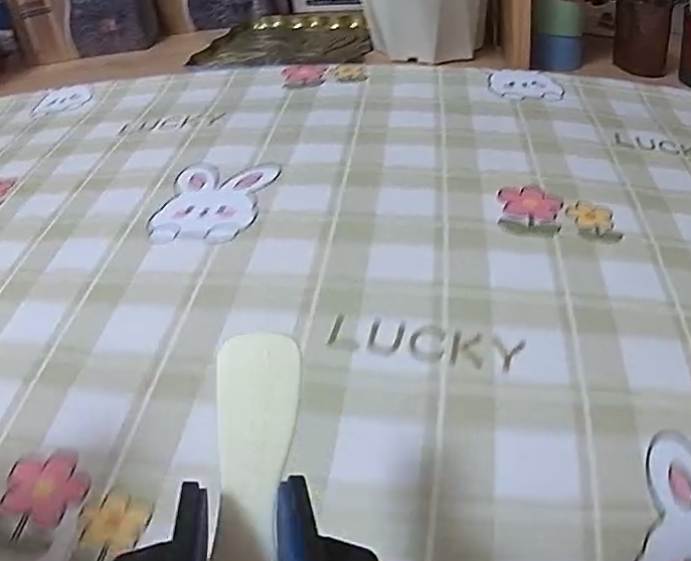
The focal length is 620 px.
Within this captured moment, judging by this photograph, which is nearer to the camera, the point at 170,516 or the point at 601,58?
the point at 170,516

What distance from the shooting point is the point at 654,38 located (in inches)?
24.18

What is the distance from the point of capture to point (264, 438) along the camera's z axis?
0.14 m

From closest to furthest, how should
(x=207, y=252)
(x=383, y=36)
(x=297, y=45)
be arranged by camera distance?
(x=207, y=252)
(x=383, y=36)
(x=297, y=45)

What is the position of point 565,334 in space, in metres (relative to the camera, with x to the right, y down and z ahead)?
(0.109, 0.024, 0.292)

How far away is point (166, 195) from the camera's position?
41.3 centimetres

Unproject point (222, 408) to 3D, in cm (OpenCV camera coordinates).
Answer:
(-2.9, 3.1, 14.5)

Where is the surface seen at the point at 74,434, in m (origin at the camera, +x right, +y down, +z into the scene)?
(-0.121, 0.069, 0.254)

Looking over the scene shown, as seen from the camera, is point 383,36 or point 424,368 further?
point 383,36

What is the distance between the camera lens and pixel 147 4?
0.79 meters

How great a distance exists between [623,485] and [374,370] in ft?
0.40

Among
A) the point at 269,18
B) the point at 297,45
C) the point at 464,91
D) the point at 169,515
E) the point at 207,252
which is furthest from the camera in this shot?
the point at 269,18

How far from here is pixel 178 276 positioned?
1.113ft

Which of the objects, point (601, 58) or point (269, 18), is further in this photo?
point (269, 18)

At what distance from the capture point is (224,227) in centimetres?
37.5

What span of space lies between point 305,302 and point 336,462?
100 millimetres

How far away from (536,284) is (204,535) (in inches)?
10.33

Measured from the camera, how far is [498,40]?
0.68m

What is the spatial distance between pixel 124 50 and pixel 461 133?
569mm

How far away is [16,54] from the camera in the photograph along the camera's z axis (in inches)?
34.70

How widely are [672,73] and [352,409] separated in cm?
63.2

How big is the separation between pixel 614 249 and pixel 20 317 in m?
0.35

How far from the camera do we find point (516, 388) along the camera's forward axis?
26.7 cm
